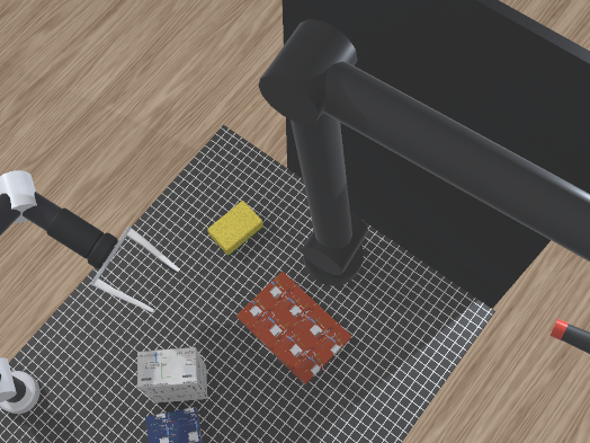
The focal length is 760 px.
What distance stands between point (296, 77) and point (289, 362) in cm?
67.7

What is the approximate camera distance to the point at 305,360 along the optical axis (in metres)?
1.45

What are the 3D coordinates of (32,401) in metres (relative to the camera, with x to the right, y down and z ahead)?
(-0.500, 0.343, 1.410)

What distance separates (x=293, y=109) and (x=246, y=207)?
58.1cm

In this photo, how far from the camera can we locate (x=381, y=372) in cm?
145.9

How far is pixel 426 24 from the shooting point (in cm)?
134.0

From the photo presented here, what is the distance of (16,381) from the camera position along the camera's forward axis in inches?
53.70

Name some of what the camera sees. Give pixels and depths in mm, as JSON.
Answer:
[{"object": "box", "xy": [172, 374], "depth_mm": 1291}, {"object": "book", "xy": [294, 327], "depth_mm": 1473}]

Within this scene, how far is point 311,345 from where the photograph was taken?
146.0cm

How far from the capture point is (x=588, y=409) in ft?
7.31

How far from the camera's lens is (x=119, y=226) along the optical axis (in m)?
2.45

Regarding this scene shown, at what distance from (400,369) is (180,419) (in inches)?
16.80

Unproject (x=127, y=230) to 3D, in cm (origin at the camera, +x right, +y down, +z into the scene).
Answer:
(-27.6, 1.5, 124.0)

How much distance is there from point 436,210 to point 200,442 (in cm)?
83.4

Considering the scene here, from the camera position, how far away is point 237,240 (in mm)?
1523
